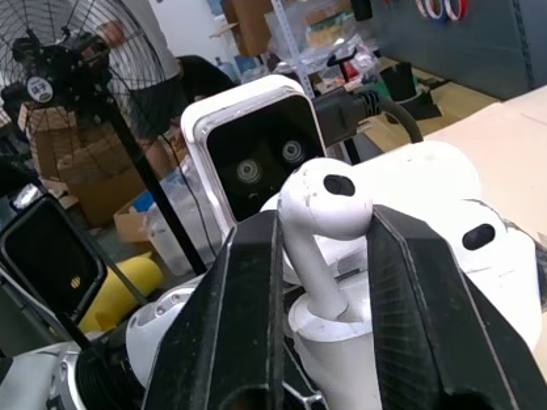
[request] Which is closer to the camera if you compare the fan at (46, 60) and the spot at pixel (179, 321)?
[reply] the spot at pixel (179, 321)
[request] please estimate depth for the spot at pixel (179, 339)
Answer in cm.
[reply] roughly 6.5 centimetres
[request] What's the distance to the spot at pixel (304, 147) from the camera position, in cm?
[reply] roughly 18.8 centimetres
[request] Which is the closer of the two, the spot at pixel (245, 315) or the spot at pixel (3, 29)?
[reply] the spot at pixel (245, 315)
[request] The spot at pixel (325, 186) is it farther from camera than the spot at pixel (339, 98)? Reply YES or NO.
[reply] NO
